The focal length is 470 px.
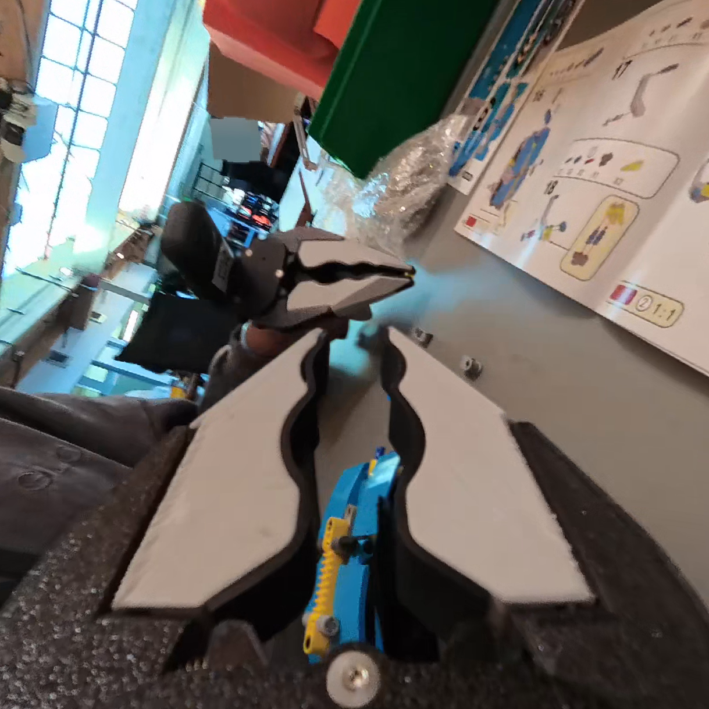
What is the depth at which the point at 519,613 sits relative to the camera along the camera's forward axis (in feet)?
0.197

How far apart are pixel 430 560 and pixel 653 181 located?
0.193 metres

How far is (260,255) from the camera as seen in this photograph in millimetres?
410

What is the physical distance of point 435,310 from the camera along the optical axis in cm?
34.7

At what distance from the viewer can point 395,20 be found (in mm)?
450

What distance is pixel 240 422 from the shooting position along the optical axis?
9.4 cm

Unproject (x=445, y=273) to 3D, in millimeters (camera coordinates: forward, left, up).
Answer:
(355, -69, 60)

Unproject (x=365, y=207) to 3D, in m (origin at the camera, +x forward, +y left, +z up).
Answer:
(0.444, -0.010, 0.135)

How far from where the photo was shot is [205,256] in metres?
0.359

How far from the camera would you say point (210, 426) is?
0.095m

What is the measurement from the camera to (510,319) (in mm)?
259

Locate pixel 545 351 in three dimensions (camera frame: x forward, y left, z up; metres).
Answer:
(0.225, -0.092, 0.001)

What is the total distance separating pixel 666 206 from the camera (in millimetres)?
186

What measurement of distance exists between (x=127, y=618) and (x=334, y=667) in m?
0.029
